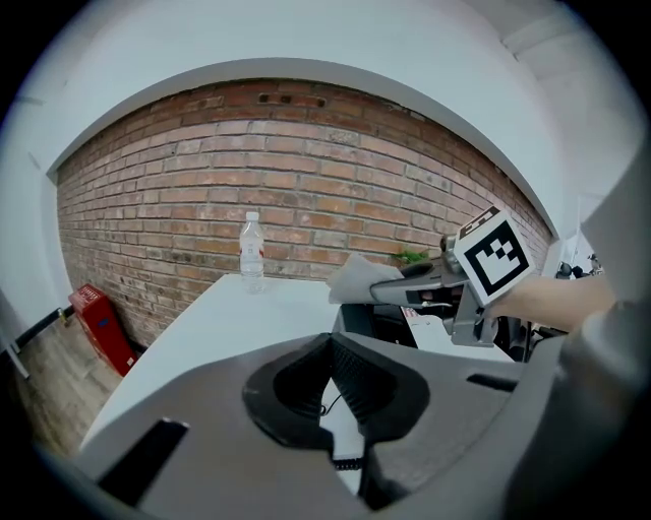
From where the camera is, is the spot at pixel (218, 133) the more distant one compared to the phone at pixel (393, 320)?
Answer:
Yep
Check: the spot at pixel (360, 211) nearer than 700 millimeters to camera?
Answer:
Yep
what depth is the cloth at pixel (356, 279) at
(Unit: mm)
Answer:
234 millimeters
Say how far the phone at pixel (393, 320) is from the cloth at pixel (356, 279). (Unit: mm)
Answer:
102 millimeters
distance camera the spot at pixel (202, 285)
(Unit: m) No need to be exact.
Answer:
0.51 meters
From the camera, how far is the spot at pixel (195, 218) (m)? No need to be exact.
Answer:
0.44 meters
